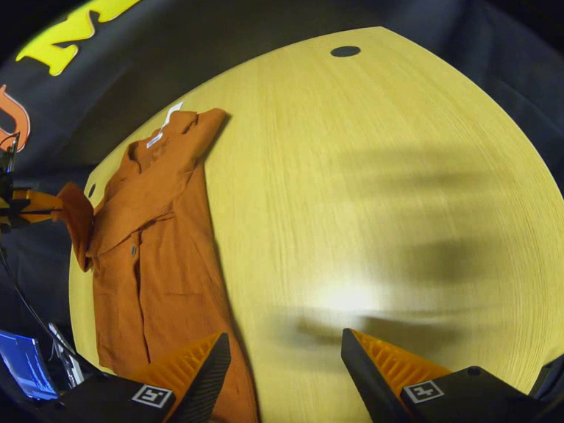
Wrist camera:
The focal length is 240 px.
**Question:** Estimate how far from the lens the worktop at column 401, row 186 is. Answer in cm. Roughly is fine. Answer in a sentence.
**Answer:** Its depth is about 19 cm.

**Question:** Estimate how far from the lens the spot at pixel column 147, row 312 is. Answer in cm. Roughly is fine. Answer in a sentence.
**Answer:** Its depth is about 27 cm.

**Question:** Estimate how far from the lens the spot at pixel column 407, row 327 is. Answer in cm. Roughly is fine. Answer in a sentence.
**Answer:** Its depth is about 15 cm.

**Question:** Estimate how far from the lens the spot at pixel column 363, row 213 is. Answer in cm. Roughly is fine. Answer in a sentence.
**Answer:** Its depth is about 20 cm.

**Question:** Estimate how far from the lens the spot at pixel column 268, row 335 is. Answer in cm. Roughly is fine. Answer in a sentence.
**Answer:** Its depth is about 20 cm.

